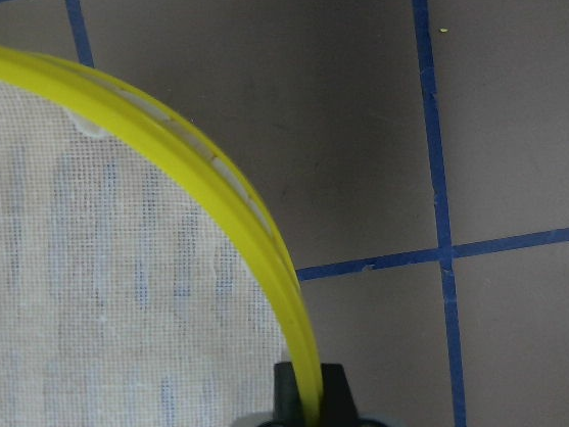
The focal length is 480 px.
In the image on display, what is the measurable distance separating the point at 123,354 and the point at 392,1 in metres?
0.287

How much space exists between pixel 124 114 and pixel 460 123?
0.293 metres

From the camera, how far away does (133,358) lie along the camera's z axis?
6.27 inches

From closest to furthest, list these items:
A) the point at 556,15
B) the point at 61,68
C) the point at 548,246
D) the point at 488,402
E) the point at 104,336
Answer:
the point at 61,68, the point at 104,336, the point at 556,15, the point at 548,246, the point at 488,402

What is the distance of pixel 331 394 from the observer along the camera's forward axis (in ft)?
0.443

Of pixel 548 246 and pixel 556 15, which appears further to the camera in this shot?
pixel 548 246

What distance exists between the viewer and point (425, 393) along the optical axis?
38.8cm

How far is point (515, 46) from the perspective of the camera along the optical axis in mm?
334

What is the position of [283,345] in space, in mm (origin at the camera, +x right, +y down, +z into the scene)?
(0, 41, 148)

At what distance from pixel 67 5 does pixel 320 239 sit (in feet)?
0.805

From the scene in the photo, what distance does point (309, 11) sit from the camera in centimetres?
33.0

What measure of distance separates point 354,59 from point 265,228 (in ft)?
0.837

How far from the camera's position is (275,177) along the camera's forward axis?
0.353 metres

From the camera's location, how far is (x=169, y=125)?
0.112 metres

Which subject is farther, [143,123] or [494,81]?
[494,81]

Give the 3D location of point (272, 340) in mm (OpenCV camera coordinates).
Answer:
(-4, 40, 149)

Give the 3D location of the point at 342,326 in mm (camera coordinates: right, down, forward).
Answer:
(46, 90, 377)

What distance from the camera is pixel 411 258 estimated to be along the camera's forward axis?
1.198ft

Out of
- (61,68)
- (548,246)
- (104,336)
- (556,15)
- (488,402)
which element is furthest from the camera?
(488,402)

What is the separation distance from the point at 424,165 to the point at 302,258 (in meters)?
0.113

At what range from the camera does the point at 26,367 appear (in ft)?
0.523

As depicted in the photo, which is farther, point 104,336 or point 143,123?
point 104,336

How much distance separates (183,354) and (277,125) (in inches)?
8.66
